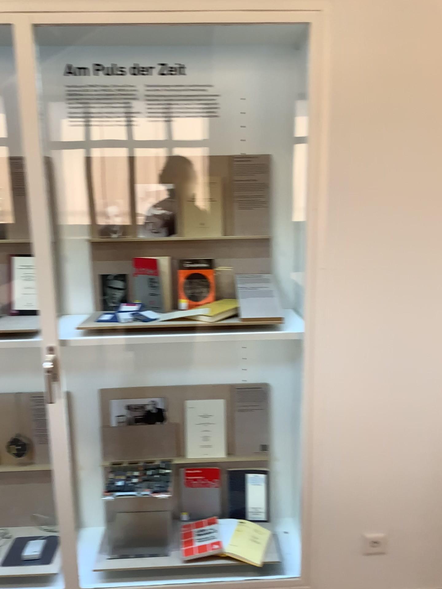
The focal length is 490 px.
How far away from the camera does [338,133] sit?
61.0 inches

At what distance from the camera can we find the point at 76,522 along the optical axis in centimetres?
206

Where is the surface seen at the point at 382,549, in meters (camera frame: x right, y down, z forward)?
(0.61, 0.99, 1.85)

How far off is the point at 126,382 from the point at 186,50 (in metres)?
1.33

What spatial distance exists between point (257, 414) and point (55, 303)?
3.16 feet

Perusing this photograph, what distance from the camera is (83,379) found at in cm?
206

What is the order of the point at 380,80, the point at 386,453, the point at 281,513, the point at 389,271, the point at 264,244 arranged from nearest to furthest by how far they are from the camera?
the point at 380,80
the point at 389,271
the point at 386,453
the point at 264,244
the point at 281,513

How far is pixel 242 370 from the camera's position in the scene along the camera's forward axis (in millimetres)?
2080

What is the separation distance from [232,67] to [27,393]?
5.03 feet

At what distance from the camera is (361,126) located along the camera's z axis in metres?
1.55

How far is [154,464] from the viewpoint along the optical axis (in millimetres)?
2066

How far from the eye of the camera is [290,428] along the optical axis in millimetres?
2117

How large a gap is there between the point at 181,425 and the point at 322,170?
120 cm

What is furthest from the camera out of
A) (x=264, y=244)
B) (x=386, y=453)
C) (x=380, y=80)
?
(x=264, y=244)

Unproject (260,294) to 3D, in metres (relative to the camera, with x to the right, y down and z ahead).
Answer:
(0.16, 0.03, 1.92)

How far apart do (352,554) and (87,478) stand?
1125 mm

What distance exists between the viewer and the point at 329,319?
1.66 m

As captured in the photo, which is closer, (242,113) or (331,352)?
(331,352)

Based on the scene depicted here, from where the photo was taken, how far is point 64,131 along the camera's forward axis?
6.09 feet

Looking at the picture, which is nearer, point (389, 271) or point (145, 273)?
point (389, 271)

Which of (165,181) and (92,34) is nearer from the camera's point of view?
(92,34)

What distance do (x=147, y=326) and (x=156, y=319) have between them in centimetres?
4

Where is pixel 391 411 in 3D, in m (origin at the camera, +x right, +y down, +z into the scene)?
(0.61, 0.44, 1.75)
